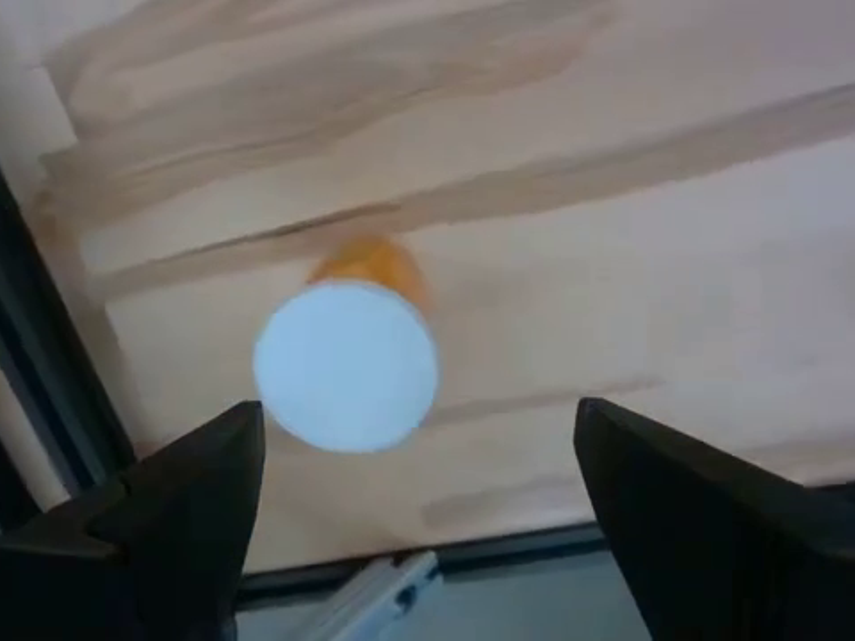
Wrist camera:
How wide is the white cap, so I know how far to open the claw? Measure in inches. Format: JSON
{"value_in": 1.8}

